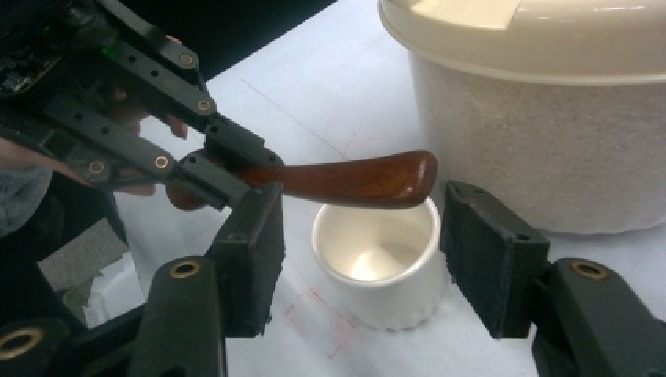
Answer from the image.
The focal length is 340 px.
Q: Work out how far the spot at column 607, row 286 is from the small white cup at column 377, row 266.
A: Roughly 6.4 inches.
Q: Next: the spot at column 607, row 286 or the small white cup at column 377, row 266, which is closer to the camera?
A: The spot at column 607, row 286.
Q: Who's farther from the camera here, the spot at column 479, row 242 or the spot at column 404, row 333?
A: The spot at column 404, row 333.
Q: What's nearer the camera in this picture, the spot at column 439, row 303 or the spot at column 40, row 283?
A: The spot at column 439, row 303.
Q: is the spot at column 464, row 65 more distant from the lens than the spot at column 107, row 90
A: No.
Q: Next, the distance between the spot at column 439, row 303 and the spot at column 464, row 65.
A: Roughly 5.3 inches.
Q: Say how far the spot at column 404, row 333 is from the spot at column 107, row 90.
A: Roughly 8.0 inches.
